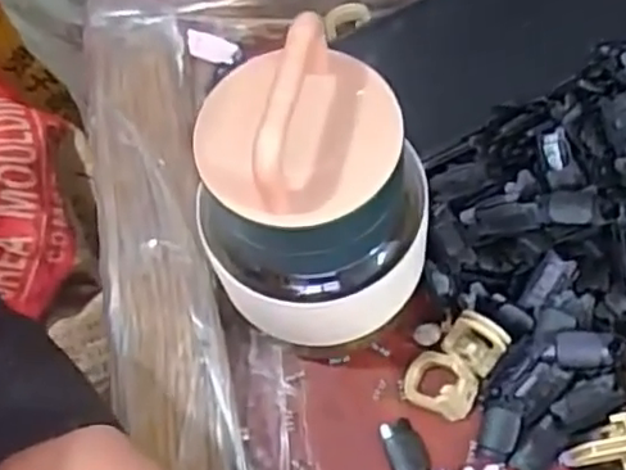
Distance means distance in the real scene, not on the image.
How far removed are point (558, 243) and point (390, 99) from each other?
104mm

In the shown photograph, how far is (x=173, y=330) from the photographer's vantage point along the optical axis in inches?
11.67

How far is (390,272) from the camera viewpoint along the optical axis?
0.241m

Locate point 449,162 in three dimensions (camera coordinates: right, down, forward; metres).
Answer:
(0.056, -0.030, 0.313)

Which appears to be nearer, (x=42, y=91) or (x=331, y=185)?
(x=331, y=185)

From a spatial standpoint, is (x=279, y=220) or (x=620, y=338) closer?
(x=279, y=220)

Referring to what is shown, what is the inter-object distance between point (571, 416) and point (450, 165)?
0.108 metres

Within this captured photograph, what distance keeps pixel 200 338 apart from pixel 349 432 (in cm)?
6.7

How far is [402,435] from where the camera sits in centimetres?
28.3

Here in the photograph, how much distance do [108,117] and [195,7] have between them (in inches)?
2.68

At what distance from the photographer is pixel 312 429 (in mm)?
292

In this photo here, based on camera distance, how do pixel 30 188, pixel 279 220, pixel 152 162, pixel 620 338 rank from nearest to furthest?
pixel 279 220, pixel 620 338, pixel 152 162, pixel 30 188

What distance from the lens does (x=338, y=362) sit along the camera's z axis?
299 mm

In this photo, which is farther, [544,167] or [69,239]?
[69,239]

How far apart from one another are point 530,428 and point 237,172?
148 mm

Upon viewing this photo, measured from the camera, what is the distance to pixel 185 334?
29.6cm

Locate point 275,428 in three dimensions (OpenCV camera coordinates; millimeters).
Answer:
(-14, 74, 293)

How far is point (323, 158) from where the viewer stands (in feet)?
0.707

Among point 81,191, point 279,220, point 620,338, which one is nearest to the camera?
point 279,220

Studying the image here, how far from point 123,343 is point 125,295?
2.1cm

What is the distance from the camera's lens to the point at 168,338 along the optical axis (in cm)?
29.5

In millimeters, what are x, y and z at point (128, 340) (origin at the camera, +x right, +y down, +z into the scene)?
(-70, 40, 295)

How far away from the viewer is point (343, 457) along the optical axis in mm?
286
